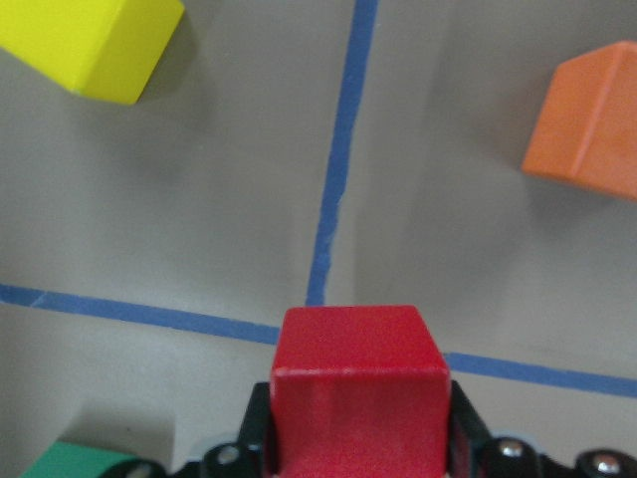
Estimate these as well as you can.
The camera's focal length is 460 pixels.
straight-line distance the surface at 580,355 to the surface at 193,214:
8 in
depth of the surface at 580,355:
9 in
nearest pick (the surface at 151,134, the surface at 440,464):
the surface at 440,464
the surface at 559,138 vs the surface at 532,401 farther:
the surface at 532,401
